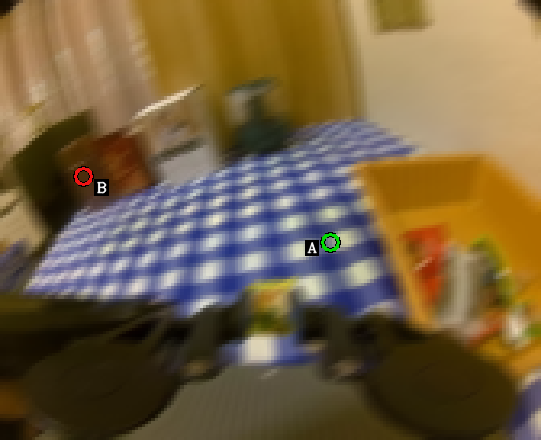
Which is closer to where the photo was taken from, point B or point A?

Point A.

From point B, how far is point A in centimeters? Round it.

59 centimetres.

